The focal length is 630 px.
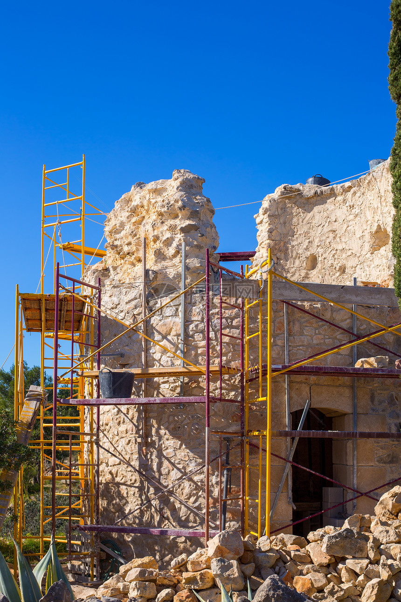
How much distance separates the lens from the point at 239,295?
8156 mm

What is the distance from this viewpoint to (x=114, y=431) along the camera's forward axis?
903cm

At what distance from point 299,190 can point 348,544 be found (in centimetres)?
839

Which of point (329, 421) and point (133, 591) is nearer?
point (133, 591)

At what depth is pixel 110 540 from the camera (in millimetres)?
8695

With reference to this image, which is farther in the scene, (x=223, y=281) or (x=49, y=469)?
(x=49, y=469)

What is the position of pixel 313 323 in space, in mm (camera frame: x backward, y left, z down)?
(-8711, -1573, 315)

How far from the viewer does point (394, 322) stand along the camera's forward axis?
901 centimetres

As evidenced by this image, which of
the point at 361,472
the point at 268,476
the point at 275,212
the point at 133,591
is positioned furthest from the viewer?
the point at 275,212

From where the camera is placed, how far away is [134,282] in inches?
368

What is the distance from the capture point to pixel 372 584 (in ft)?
18.8

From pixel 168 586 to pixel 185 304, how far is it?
156 inches

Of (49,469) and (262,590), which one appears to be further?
(49,469)

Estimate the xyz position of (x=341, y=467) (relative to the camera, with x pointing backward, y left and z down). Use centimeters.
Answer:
(-868, -196, 230)

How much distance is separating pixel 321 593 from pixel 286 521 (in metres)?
2.23

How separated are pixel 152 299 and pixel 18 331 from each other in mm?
2643

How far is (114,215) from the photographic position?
10477 millimetres

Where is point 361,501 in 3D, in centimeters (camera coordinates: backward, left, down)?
(-827, -212, 265)

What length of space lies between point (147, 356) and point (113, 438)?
1282 millimetres

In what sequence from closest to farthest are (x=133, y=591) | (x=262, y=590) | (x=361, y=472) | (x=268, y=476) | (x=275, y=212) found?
(x=262, y=590)
(x=133, y=591)
(x=268, y=476)
(x=361, y=472)
(x=275, y=212)

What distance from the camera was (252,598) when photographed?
545cm

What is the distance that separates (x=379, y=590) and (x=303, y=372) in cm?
292

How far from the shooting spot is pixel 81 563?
9109mm
